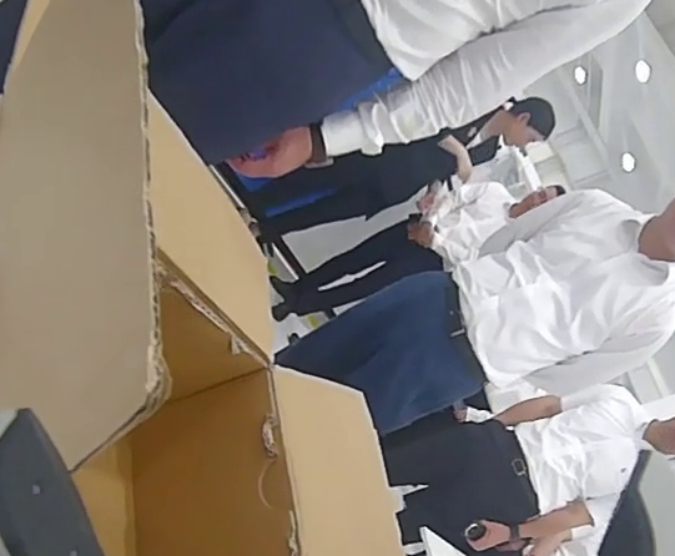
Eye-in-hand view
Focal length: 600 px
I'd like the distance from the camera to point (x=160, y=71).
A) 1705 millimetres
B) 950 millimetres
B) 950 millimetres
Give me the depth of point (x=272, y=515).
A) 790 millimetres
B) 459 millimetres
C) 1362 millimetres
D) 2346 millimetres
B) 459 millimetres
Guess how far point (x=21, y=81) is from the lens.
A) 286 millimetres
B) 179 millimetres
C) 70 millimetres
D) 112 millimetres
A) 286 millimetres
Compare the depth of point (x=276, y=373) and point (x=46, y=161). Which is farther?
A) point (x=276, y=373)
B) point (x=46, y=161)
A) point (x=276, y=373)
What depth would a depth sensor at the camera report for point (x=300, y=546)?
A) 438 millimetres
B) 687 millimetres
A) 438 millimetres
Please tell me the depth of point (x=201, y=353) as seen from the camera.
A) 499 millimetres
B) 1052 millimetres
C) 2221 millimetres
A) 499 millimetres
I'd like to know the distance between point (x=272, y=515) and point (x=276, y=373).
A) 135 millimetres
B) 217 millimetres
C) 350 millimetres
D) 84 millimetres
A) 135 millimetres
